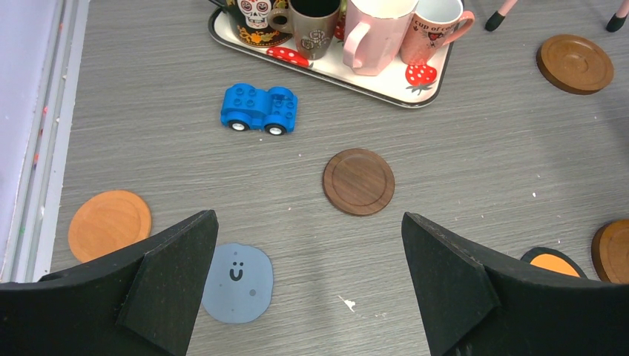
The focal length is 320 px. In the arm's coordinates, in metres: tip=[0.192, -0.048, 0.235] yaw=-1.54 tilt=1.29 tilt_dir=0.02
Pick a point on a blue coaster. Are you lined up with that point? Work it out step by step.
Blue coaster: pixel (237, 273)
Going straight down, the gripper lands at: (302, 277)
Error right in the image ≈ -0.072 m
Error up in the image ≈ 0.004 m
Image right, in the arm's axes = (cos(yaw), sin(yaw)) = (cos(-1.54), sin(-1.54)) = (0.031, -1.000)
Image up, in the arm's axes = (-sin(yaw), cos(yaw)) = (1.000, 0.031)
Move = error right · image right + error up · image up = -0.072 · (0.031, -1.000) + 0.004 · (1.000, 0.031) = (0.002, 0.072) m
Goal = tip + move = (0.192, -0.048) + (0.002, 0.072) = (0.194, 0.024) m
Length of the move = √(0.002² + 0.072²) = 0.072 m
Lined up (within 0.02 m)? 0.072 ≥ 0.02, so no
